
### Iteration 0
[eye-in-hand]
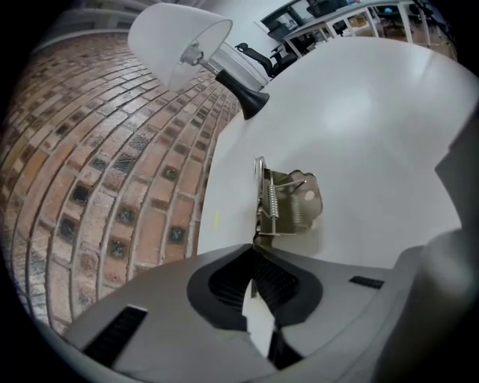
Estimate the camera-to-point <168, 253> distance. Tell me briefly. Maybe 7.7 in.

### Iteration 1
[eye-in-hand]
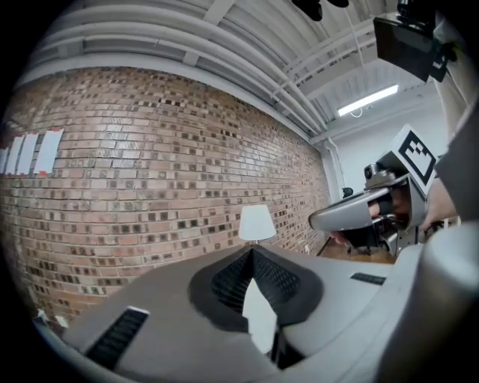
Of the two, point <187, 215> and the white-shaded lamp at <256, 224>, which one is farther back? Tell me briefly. Point <187, 215>, it's more distant.
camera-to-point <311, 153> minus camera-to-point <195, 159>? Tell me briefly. Just about 59.0 in.
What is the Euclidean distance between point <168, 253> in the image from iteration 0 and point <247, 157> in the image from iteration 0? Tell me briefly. Roughly 10.2 in.
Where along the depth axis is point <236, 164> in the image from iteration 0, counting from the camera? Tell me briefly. Roughly 9.1 in from the viewpoint.
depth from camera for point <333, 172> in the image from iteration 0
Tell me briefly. 3.5 in.
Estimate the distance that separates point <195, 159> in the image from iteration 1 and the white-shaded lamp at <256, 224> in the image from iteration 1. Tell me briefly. Estimated: 22.1 in.
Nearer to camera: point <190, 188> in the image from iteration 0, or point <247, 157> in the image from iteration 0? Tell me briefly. That's point <247, 157> in the image from iteration 0.
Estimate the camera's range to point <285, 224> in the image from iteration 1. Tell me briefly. Estimated at 46.7 in.
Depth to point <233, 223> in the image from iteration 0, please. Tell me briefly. 6.9 in.
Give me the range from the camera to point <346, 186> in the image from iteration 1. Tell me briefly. About 84.6 in.
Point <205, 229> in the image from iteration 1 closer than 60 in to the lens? yes
